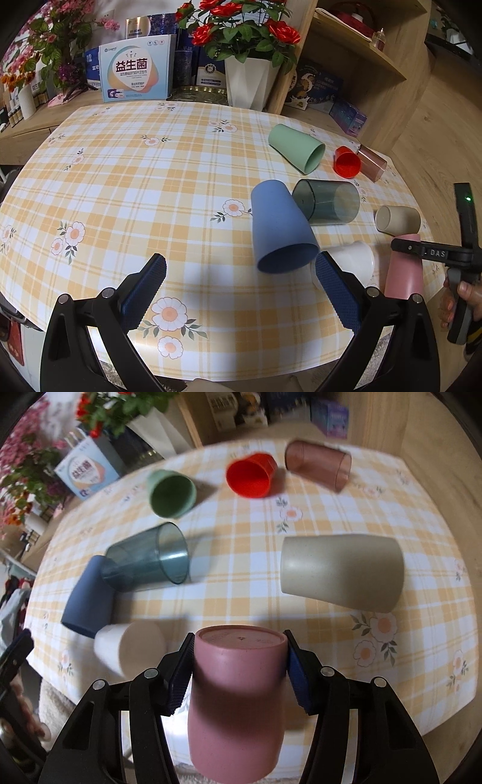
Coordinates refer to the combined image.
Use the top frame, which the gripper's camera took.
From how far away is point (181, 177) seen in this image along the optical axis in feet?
0.939

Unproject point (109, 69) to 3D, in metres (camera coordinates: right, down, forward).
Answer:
(-0.451, -0.452, 0.397)

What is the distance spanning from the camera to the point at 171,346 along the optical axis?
138 millimetres

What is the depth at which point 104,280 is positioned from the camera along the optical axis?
160 millimetres

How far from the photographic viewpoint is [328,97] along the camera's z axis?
0.710 m

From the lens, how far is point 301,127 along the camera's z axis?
1.676ft

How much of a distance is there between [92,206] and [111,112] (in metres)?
0.344

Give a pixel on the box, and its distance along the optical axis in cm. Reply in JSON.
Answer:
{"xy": [137, 71], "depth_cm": 43.5}

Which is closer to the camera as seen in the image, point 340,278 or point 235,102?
point 340,278

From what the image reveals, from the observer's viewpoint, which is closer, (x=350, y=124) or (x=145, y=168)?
(x=145, y=168)

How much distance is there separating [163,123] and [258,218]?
0.333 m

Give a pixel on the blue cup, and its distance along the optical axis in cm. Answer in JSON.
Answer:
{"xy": [280, 229], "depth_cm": 18.1}

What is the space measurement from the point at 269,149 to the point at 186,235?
0.259m

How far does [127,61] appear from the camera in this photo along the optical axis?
397 millimetres

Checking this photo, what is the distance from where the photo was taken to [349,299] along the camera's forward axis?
0.065m

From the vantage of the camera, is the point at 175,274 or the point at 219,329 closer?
the point at 219,329

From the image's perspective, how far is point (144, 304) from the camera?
73 millimetres

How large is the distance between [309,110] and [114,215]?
2.730ft

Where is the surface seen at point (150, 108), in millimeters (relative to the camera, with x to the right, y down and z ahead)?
(-246, -253, 426)
